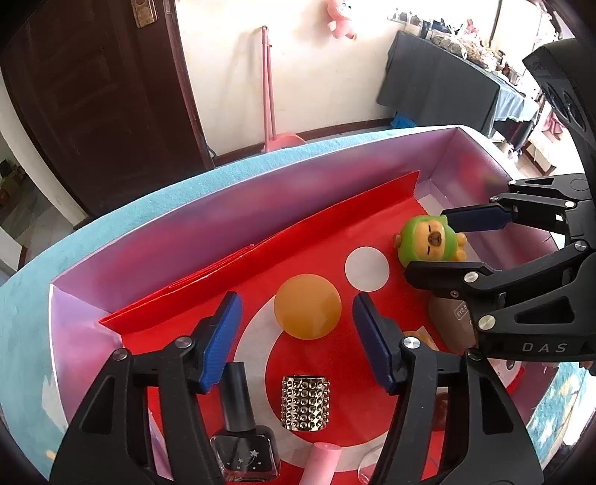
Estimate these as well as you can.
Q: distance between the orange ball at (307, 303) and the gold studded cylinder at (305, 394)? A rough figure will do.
Around 5 centimetres
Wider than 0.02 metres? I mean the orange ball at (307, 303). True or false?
True
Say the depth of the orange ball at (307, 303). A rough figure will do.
Around 12 centimetres
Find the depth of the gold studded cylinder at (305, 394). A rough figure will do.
Around 9 centimetres
